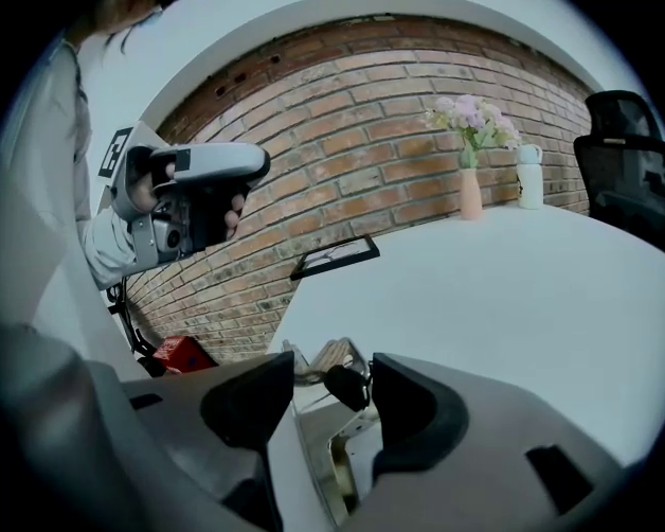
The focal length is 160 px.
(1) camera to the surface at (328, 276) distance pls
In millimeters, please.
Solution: About 315 mm
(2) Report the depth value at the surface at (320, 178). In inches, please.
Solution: About 16 in
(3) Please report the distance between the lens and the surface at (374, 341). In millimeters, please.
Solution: About 146 mm
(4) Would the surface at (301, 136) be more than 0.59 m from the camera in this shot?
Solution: No
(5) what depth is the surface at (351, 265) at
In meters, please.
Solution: About 0.33 m
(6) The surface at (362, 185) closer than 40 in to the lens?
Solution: Yes
